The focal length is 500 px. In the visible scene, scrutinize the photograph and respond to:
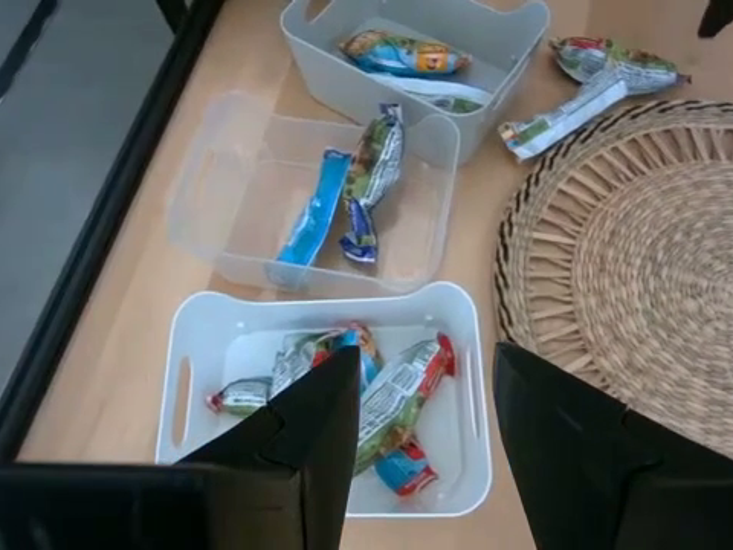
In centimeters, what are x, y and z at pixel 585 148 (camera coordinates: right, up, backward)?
(19.5, 11.2, -43.9)

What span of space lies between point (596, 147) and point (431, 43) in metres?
0.185

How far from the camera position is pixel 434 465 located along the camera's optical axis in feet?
1.133

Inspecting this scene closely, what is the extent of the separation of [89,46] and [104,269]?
1.718m

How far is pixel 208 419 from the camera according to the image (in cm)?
34.9

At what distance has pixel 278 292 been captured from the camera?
16.03 inches

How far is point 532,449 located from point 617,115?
0.452m

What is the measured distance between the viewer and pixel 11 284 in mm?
1405

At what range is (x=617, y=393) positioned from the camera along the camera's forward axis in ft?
1.184

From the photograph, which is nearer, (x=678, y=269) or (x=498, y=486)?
(x=498, y=486)

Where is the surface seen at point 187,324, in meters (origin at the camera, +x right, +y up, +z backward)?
(-0.121, -0.033, -0.331)

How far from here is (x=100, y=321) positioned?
0.415 metres

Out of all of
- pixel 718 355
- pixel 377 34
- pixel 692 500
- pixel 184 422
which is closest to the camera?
pixel 692 500

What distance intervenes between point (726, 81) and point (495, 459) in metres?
0.415

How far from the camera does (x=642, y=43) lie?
48.7cm

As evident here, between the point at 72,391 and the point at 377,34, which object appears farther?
the point at 377,34

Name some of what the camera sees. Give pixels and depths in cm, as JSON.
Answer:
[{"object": "orange-and-blue bar", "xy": [399, 57], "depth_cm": 47.4}, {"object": "blue bar", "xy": [309, 214], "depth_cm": 40.8}]

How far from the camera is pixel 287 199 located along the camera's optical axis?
0.447 metres
